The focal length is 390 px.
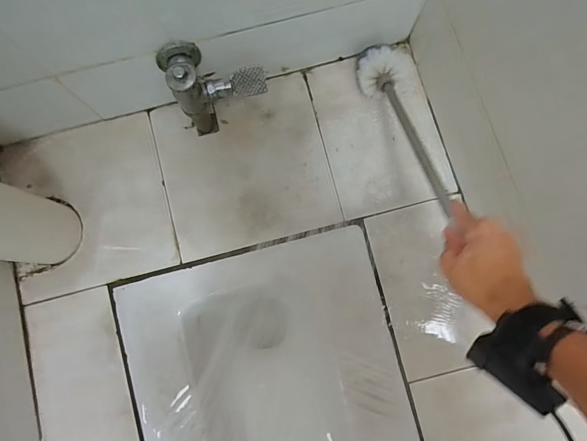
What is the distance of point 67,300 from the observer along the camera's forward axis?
0.651m

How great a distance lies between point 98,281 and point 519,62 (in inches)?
28.16

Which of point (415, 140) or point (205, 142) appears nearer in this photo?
point (415, 140)

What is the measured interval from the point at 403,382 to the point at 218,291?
355 mm

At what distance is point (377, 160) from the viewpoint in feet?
2.332

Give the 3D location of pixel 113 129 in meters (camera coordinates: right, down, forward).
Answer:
(-0.332, -0.168, 0.710)

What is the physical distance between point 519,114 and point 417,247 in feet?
0.904

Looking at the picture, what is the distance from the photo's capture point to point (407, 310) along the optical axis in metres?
0.676

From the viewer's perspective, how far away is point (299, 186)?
70.1cm

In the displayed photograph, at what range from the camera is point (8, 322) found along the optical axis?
2.067 ft

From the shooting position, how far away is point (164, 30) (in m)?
0.832

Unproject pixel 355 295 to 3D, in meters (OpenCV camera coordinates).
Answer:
(0.109, 0.133, 0.680)

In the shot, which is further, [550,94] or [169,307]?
[169,307]

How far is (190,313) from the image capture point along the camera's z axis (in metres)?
0.679

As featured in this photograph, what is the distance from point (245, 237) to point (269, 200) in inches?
3.14

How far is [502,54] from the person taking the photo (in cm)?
50.5

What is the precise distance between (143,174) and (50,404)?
0.416 metres

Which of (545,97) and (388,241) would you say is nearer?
(545,97)

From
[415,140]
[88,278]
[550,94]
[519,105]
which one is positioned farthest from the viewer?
[88,278]

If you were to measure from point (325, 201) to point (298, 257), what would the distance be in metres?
0.112

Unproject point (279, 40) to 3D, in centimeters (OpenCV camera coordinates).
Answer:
(-2.5, -31.9, 68.5)

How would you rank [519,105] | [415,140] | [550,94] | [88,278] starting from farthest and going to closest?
[88,278], [415,140], [519,105], [550,94]

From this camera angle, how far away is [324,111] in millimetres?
723
